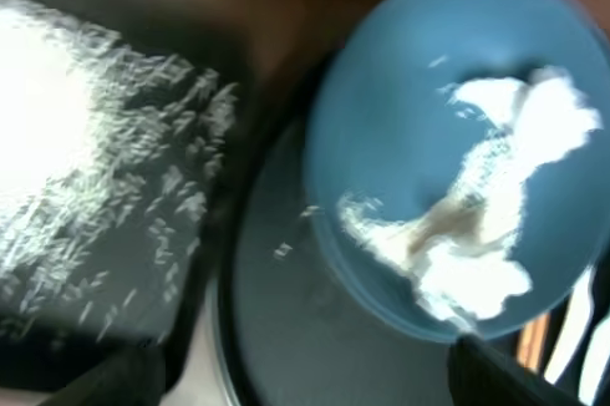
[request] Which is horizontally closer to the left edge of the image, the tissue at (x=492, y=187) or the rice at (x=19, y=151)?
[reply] the rice
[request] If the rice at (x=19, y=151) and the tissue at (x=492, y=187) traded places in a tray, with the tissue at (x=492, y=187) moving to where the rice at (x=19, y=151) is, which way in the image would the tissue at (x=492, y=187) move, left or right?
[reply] left
